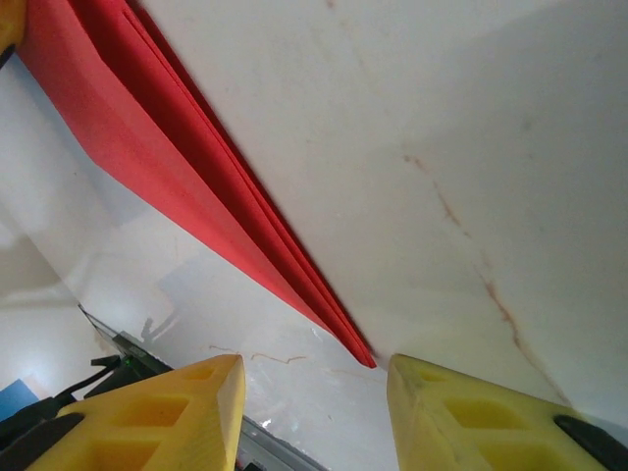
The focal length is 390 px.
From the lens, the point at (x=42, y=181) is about 26.1 cm away.
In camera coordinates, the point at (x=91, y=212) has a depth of 21.5 cm.
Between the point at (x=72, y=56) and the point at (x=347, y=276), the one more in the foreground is the point at (x=347, y=276).
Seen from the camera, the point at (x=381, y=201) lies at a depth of 6.7 cm.
